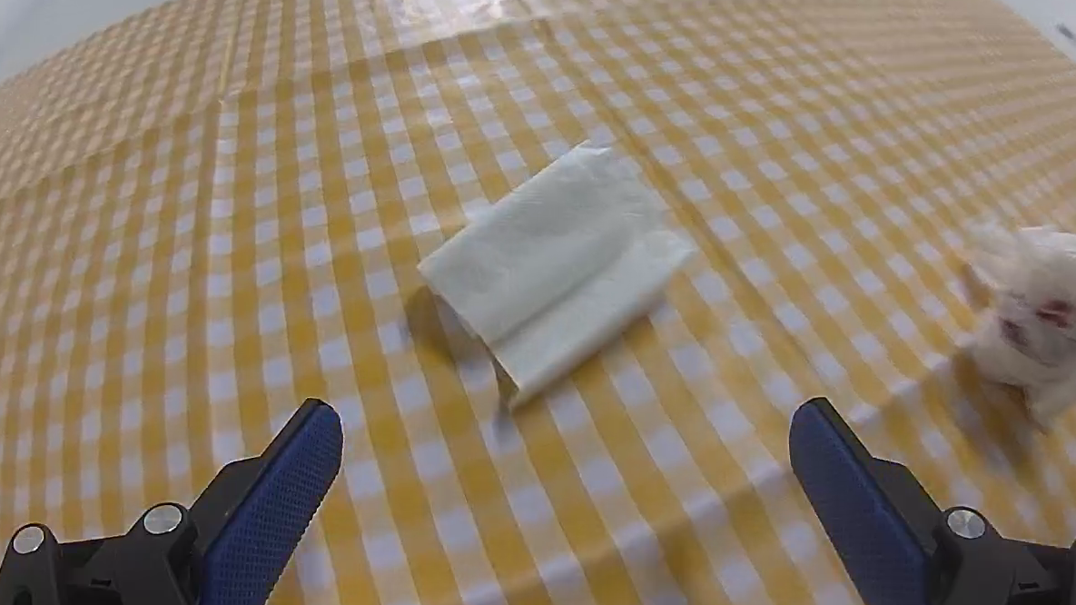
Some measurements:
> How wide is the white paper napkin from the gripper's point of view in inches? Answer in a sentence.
The width of the white paper napkin is 3.1 inches.
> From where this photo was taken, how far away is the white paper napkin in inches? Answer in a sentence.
Along the camera's viewing axis, the white paper napkin is 7.0 inches out.
